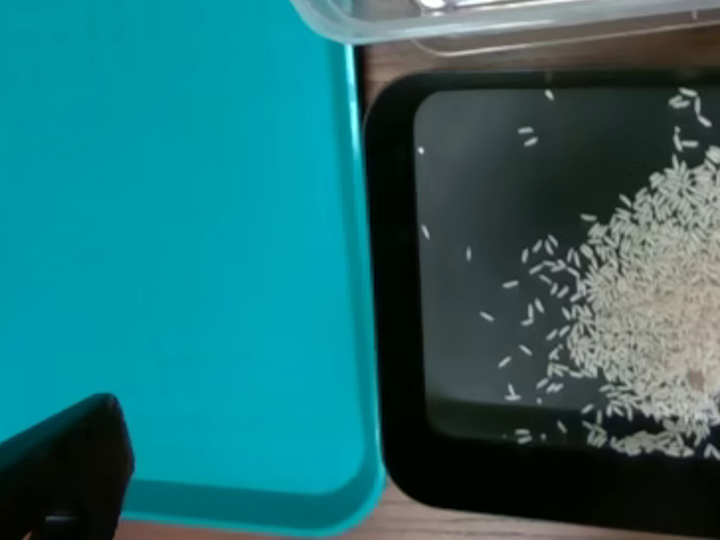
> Which of the teal tray located at column 84, row 109 and the black tray located at column 501, row 192 sits nearer to my fingertips?
A. the black tray
B. the teal tray
A. the black tray
